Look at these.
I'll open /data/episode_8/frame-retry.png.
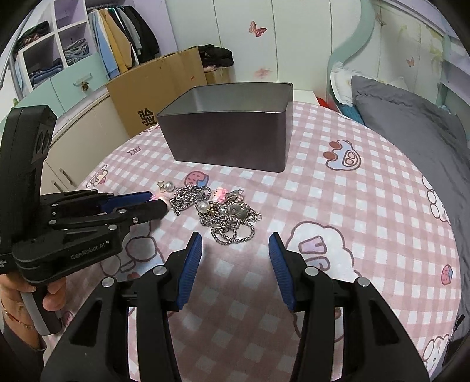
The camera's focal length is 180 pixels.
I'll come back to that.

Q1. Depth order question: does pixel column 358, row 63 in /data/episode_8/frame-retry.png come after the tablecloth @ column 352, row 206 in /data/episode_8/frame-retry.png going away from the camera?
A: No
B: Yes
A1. B: Yes

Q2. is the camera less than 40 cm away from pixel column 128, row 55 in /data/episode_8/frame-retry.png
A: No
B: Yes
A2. A: No

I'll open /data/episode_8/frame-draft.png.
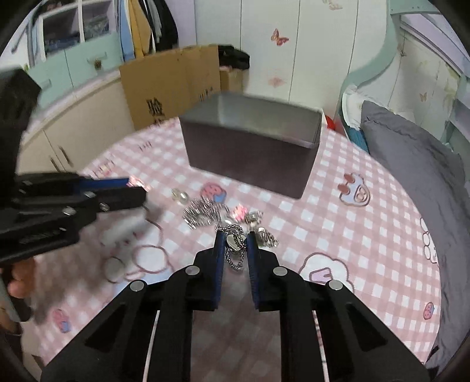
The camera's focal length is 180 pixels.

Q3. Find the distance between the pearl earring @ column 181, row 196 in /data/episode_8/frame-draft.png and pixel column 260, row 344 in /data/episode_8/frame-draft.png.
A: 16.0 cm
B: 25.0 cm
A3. A: 16.0 cm

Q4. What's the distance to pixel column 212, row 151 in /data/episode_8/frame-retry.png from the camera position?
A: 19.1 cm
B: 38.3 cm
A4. A: 19.1 cm

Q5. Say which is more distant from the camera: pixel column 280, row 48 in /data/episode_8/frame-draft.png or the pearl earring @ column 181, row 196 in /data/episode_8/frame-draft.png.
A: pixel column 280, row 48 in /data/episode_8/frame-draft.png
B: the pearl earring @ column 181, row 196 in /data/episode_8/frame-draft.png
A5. A: pixel column 280, row 48 in /data/episode_8/frame-draft.png

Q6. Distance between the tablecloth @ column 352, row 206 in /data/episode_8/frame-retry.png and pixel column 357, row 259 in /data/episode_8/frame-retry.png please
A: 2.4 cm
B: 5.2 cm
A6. B: 5.2 cm

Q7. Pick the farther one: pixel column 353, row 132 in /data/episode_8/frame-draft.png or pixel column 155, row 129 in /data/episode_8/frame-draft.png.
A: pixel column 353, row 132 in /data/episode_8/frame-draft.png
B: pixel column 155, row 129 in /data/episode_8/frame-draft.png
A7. A: pixel column 353, row 132 in /data/episode_8/frame-draft.png

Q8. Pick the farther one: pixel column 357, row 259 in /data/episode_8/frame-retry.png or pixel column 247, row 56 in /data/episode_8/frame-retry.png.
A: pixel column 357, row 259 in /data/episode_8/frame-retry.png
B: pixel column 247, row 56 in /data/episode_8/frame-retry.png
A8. B: pixel column 247, row 56 in /data/episode_8/frame-retry.png

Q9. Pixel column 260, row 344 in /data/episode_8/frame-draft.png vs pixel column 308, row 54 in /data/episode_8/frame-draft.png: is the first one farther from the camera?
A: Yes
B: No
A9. B: No

